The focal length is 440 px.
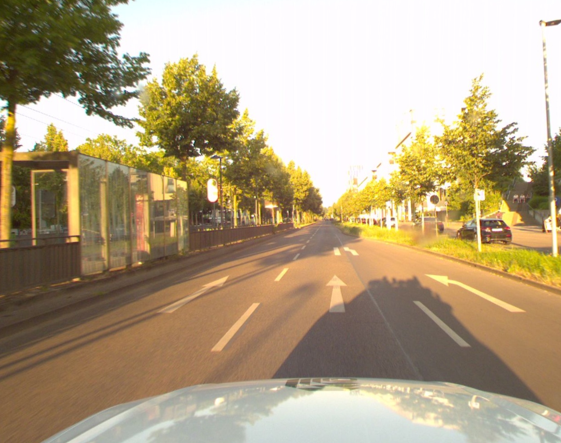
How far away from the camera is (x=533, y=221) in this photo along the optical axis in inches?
1789

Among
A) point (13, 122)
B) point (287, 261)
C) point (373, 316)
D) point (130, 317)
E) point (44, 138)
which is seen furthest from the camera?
point (44, 138)

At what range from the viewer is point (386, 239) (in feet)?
93.1

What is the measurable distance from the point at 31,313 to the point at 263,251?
1518cm

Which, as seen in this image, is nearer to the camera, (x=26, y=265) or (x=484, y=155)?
(x=26, y=265)

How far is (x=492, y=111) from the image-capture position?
15485 millimetres

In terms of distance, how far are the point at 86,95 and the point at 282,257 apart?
1151 cm

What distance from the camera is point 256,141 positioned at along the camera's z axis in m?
27.3

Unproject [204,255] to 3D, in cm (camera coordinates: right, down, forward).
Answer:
(-296, 132, 1807)

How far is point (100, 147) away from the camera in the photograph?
2377 inches

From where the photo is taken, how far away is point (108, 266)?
10.7 meters

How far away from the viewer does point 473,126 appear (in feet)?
55.8

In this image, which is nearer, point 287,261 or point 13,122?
point 13,122

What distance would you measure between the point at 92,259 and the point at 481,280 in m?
9.32

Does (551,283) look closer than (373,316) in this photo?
No

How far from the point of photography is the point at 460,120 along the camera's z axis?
18.0 metres

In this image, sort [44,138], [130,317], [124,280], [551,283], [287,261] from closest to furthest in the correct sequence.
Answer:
[130,317] → [551,283] → [124,280] → [287,261] → [44,138]

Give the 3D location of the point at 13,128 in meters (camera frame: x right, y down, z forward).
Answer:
(-4.86, -1.69, 8.49)

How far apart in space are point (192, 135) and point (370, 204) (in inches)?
1664

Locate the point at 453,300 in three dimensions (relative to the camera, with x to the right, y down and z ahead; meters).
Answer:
(3.31, 1.47, 8.16)

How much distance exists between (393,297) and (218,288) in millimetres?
3954

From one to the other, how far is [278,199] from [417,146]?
23750 millimetres

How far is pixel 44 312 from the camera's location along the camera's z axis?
7326mm
